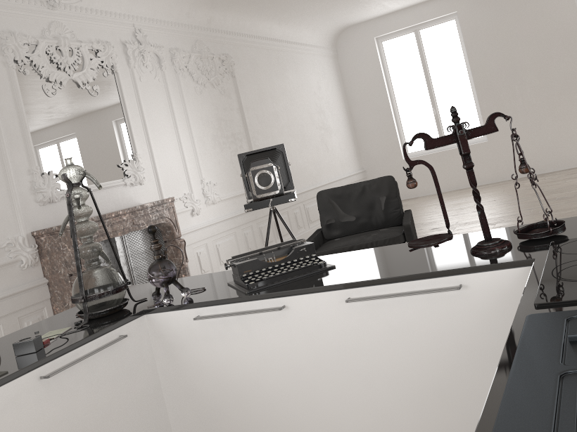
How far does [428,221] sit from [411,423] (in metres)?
7.32

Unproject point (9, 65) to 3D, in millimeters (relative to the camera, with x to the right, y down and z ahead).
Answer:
(-2558, -1377, 5596)

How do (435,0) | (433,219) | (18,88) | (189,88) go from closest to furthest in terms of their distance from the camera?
(18,88) < (189,88) < (433,219) < (435,0)

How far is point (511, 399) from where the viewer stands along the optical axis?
958 millimetres

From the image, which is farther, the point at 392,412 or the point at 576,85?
the point at 576,85

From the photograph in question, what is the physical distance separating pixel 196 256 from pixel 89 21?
9.85 ft

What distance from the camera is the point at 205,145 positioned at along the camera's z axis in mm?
8217

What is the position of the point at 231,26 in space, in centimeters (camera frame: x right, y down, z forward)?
(-87, -289, 925)

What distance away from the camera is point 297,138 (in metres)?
10.7

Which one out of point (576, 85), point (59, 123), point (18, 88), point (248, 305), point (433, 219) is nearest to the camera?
point (248, 305)

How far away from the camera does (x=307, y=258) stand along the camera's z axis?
8.17ft

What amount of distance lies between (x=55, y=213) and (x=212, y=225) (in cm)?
249

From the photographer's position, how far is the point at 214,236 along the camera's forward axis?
805 cm

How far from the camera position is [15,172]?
18.2 feet

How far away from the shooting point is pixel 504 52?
11.6 meters

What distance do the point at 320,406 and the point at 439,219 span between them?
285 inches

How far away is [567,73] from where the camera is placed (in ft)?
36.9

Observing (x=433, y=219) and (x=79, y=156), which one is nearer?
(x=79, y=156)

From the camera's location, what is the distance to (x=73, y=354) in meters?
2.14

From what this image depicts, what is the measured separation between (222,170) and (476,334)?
6.82 metres

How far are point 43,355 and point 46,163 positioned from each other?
13.7ft

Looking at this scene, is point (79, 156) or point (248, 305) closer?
point (248, 305)

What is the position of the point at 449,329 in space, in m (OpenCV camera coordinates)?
(0.49, 0.34, 1.93)
